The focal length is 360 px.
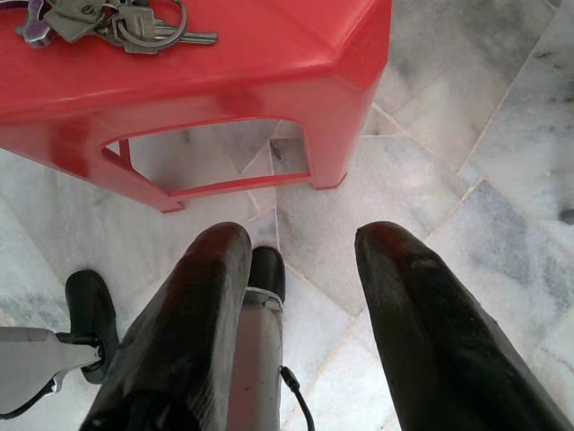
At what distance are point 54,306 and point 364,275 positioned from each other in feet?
2.361

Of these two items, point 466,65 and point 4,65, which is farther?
point 466,65

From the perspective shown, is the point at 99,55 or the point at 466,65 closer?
the point at 99,55

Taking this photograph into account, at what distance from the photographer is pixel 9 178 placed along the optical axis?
25.33 inches

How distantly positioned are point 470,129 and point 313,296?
0.412 meters

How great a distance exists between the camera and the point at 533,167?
2.117 feet

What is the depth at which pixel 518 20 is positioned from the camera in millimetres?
642

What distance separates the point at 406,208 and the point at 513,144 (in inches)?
8.96

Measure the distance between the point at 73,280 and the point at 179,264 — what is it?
0.662 m

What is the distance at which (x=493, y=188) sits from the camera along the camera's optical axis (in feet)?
2.112

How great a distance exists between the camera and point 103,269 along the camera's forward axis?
25.61 inches

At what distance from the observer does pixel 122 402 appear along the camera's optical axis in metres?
0.065

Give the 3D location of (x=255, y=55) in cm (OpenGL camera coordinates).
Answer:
(-1.7, 8.5, -19.3)

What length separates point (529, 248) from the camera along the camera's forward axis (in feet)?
2.111

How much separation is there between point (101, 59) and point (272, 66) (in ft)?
0.300

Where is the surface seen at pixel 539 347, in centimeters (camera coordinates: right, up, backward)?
(45.3, -23.9, -64.1)

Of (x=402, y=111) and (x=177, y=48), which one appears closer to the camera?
(x=177, y=48)

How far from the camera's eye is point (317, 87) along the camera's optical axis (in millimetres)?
208

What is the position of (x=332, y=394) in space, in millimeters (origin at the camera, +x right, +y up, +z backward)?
(81, -321, -637)

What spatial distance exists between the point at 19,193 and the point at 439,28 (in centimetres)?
81.4

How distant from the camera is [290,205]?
25.30 inches
